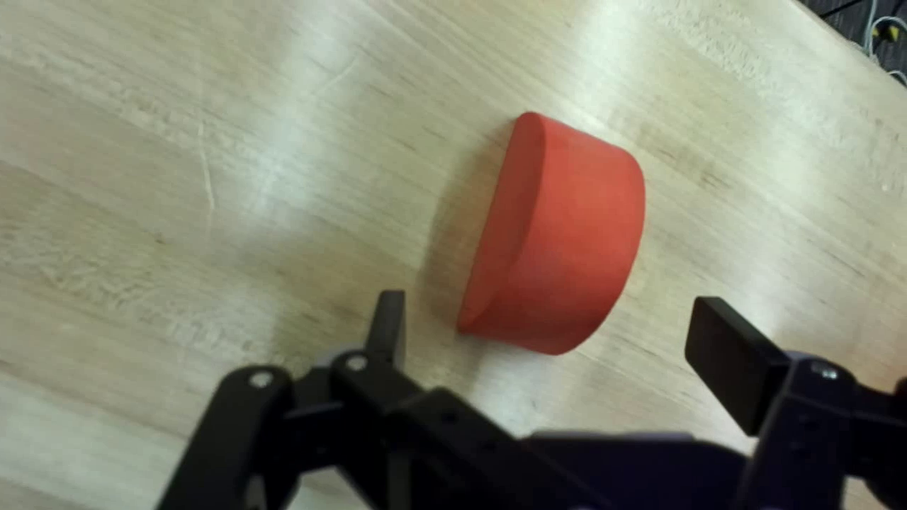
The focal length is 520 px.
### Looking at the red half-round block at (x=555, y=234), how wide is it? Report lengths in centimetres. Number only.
5.3

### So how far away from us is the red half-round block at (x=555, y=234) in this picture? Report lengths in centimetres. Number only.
15.0

